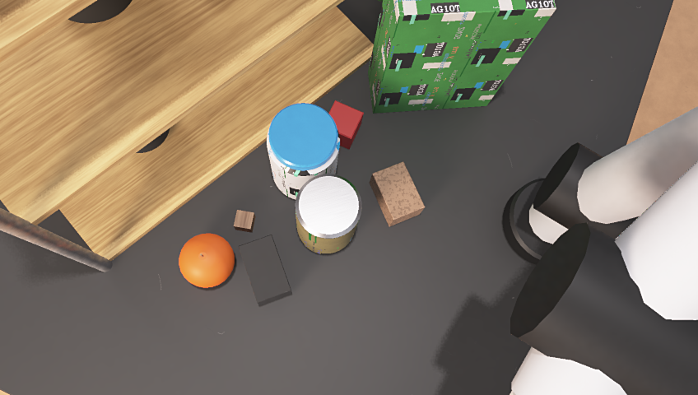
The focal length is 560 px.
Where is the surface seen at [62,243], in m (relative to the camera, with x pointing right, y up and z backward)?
(-0.281, -0.045, -0.546)

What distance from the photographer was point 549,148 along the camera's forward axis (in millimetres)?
770

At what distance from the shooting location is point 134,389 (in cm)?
64.9

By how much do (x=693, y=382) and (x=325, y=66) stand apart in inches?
23.12

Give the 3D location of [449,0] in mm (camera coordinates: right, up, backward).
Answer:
(99, 196, -554)

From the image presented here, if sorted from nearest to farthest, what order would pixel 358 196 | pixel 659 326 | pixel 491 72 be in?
pixel 659 326 → pixel 358 196 → pixel 491 72

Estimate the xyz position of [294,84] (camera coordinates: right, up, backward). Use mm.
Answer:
(-75, 154, -759)

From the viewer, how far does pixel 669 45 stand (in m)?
1.578

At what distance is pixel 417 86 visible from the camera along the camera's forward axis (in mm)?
700

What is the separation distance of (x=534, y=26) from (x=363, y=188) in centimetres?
28.5

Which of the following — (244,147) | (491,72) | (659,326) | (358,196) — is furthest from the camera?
(244,147)

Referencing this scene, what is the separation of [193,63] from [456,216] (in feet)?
1.257

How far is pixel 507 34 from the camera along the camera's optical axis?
0.599 meters

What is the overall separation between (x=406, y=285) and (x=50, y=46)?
47.3 cm

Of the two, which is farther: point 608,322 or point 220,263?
point 220,263

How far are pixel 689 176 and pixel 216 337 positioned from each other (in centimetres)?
53.3

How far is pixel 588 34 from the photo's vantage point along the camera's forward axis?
825 millimetres

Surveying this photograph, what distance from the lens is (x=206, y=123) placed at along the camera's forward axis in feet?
2.412

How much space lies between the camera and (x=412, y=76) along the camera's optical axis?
0.672 m

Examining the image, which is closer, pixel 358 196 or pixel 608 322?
pixel 608 322

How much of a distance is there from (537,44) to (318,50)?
321 mm

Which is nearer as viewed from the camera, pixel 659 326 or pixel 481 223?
pixel 659 326

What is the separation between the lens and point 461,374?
0.680 meters
